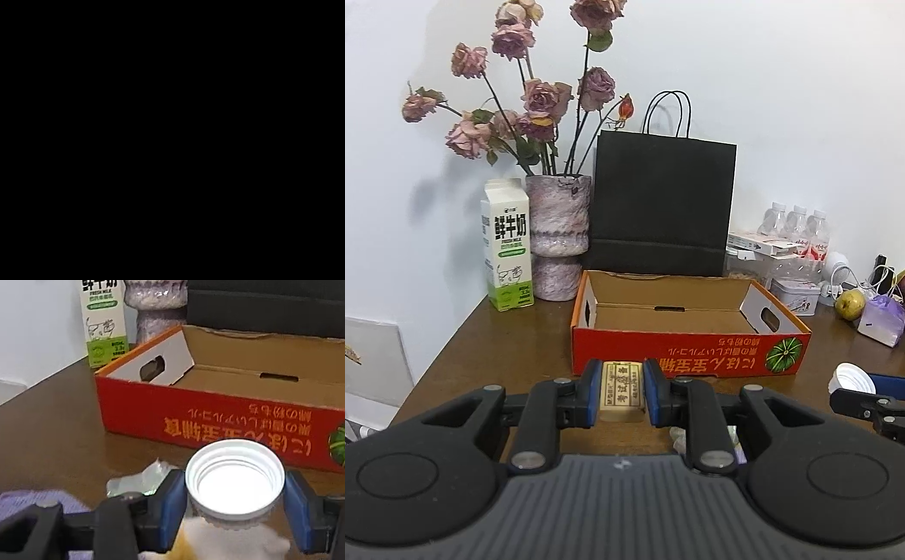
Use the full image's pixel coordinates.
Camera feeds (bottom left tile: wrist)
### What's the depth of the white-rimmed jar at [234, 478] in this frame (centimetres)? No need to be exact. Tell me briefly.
It's roughly 14 cm from the lens.

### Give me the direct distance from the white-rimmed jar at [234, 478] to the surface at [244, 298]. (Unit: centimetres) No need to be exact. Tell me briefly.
Around 47 cm.

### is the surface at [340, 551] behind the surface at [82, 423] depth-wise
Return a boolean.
false

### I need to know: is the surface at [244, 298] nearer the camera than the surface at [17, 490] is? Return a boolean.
false

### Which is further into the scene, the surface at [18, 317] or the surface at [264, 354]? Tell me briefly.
The surface at [18, 317] is more distant.

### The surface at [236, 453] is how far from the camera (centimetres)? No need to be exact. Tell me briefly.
It's 15 cm away.

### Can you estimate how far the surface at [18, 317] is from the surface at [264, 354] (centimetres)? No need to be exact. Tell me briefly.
Just about 69 cm.

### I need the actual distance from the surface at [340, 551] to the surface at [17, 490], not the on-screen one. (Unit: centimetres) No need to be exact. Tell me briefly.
approx 36 cm

